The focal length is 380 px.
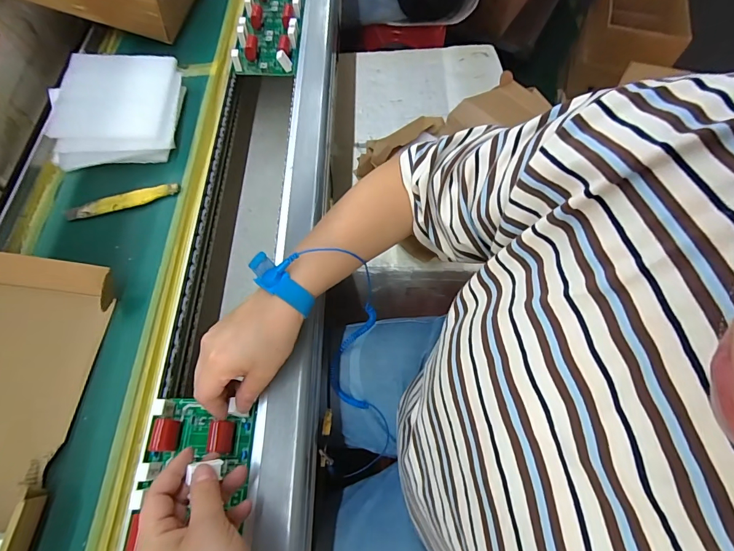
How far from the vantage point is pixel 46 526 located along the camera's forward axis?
0.322m

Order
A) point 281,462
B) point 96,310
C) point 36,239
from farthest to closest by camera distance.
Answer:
point 36,239 > point 96,310 > point 281,462

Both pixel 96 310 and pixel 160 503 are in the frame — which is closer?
pixel 160 503

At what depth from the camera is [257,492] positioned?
0.336m

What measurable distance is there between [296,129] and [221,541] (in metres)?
0.453

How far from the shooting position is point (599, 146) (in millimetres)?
215

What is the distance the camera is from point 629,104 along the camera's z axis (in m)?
0.216

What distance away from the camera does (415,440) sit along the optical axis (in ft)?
1.059

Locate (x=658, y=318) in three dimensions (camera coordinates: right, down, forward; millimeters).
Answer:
(138, 20, 182)

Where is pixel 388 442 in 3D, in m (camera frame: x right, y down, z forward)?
(0.029, 0.228, 0.527)

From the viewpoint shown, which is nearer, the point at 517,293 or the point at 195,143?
the point at 517,293

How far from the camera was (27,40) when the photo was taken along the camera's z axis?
60.7cm

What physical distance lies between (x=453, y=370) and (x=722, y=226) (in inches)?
6.70

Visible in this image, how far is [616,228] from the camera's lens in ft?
0.686

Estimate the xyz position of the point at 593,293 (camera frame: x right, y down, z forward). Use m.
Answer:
(0.122, 0.010, 0.207)

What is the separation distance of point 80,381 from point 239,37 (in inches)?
19.64

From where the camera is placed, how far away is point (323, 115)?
1.677 ft

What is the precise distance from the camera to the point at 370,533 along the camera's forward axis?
44.6cm

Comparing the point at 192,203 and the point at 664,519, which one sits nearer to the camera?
the point at 664,519

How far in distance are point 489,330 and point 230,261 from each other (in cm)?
39.8

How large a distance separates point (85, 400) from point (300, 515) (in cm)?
23.1

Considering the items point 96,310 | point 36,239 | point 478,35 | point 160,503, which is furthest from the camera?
point 478,35

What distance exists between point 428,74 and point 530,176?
73.9 centimetres
